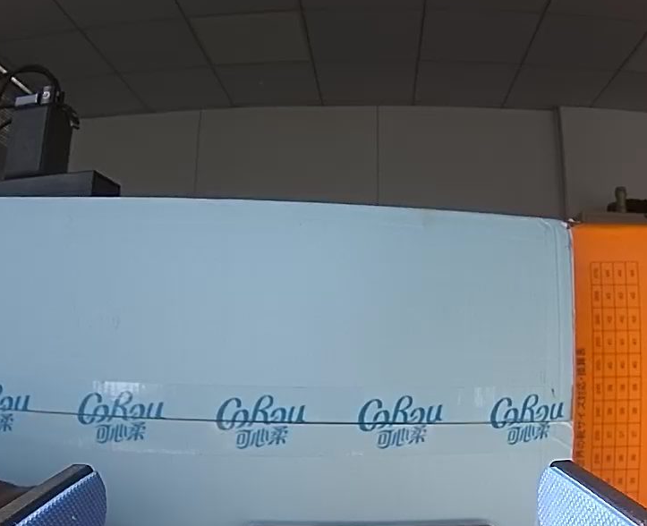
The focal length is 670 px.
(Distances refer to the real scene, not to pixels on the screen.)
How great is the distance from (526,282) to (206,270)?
208mm

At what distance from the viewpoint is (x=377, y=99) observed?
4.195m

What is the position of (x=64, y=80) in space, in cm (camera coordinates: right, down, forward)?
(-160.2, -115.7, 383.8)

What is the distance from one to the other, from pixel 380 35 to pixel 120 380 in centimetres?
325.7

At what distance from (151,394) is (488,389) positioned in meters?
0.211

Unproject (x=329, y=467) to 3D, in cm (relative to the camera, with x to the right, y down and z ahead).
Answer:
(0.4, 12.4, 39.2)

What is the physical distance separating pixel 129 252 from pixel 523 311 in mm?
256

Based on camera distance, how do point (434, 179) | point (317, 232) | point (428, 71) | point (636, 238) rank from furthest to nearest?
point (434, 179) → point (428, 71) → point (636, 238) → point (317, 232)

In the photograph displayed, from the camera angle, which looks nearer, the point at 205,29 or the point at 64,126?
the point at 64,126

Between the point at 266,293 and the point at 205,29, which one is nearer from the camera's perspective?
the point at 266,293

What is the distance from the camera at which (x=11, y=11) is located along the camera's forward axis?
2998 millimetres

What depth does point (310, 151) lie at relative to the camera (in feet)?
13.916

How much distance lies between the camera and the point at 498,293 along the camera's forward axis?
426 mm

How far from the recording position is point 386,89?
4.008 m

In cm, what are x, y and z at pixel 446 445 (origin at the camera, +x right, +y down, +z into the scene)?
(7.7, 11.4, 40.3)

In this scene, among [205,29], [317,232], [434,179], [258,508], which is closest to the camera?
[258,508]

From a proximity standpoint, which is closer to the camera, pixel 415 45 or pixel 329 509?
pixel 329 509

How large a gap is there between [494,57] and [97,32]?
7.129 ft

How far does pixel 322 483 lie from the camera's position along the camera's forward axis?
38.9 cm

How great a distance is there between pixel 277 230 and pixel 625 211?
384.7 cm

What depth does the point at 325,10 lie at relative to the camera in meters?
3.138

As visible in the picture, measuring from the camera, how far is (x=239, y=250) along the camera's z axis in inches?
16.26

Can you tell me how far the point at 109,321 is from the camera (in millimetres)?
395
